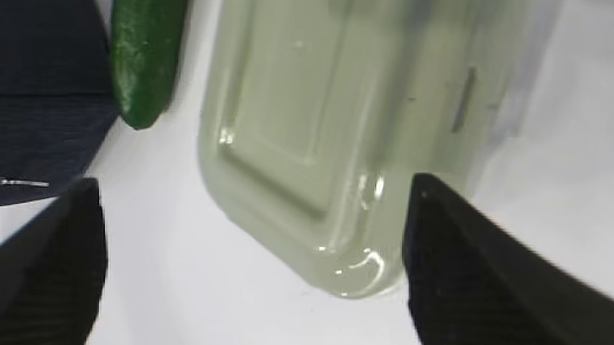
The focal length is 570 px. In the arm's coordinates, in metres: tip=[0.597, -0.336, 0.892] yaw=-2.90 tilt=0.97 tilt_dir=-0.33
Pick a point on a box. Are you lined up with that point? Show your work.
Box: pixel (360, 48)
Where the gripper would land if lowered vertically: (503, 176)
Gap right in the picture ≈ -0.012 m
Gap up in the picture ≈ 0.041 m
Picture right, in the arm's axes = (cos(yaw), sin(yaw)) = (cos(-2.90), sin(-2.90)) = (-0.971, -0.239)
Picture up, in the arm's axes = (-sin(yaw), cos(yaw)) = (0.239, -0.971)
Move = gap right × picture right + gap up × picture up = -0.012 × (-0.971, -0.239) + 0.041 × (0.239, -0.971) = (0.021, -0.037) m
Target = tip + move = (0.597, -0.336) + (0.021, -0.037) = (0.618, -0.373) m
Length of the move = √(0.021² + (-0.037)²) = 0.043 m
Lined up (within 0.02 m)? 0.043 ≥ 0.02, so no
